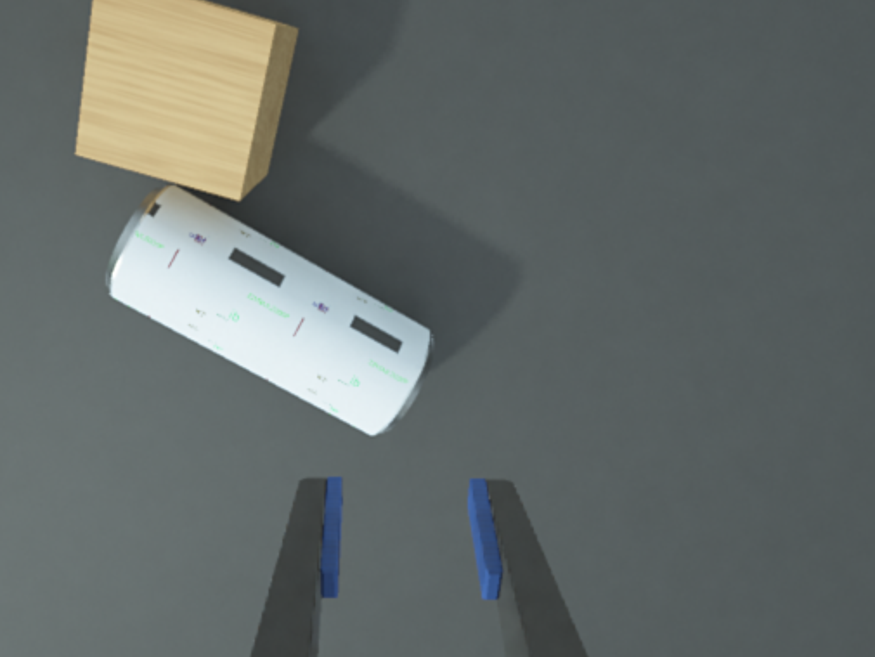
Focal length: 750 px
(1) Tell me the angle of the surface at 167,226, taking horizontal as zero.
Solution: 43°
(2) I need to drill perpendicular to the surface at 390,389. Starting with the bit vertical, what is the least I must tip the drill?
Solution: 12°
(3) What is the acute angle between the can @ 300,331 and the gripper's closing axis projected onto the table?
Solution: 30°
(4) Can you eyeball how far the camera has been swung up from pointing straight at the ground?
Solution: 20°
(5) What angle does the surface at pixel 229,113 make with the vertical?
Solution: 90°
